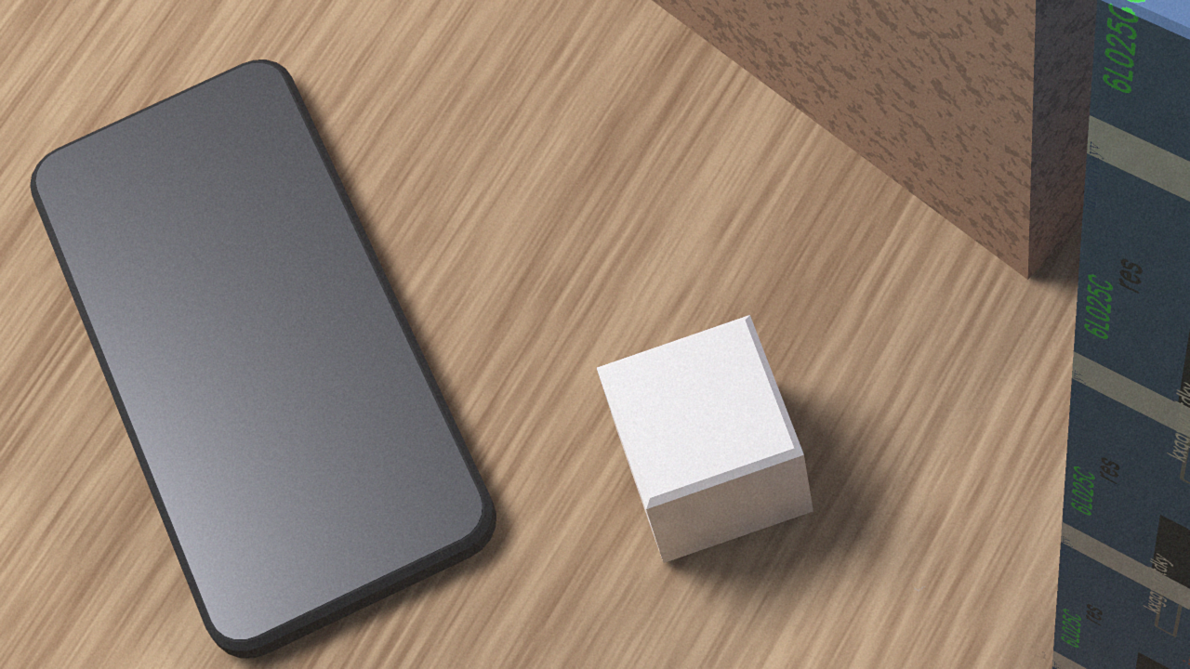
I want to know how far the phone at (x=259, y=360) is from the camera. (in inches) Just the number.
23.0
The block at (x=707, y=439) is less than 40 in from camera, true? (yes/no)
yes
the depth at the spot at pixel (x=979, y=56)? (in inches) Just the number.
20.0
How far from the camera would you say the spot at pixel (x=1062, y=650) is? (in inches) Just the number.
18.2
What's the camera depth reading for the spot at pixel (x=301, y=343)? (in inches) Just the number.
23.0
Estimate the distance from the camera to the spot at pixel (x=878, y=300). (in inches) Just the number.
22.7
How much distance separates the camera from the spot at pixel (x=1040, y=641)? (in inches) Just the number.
21.2
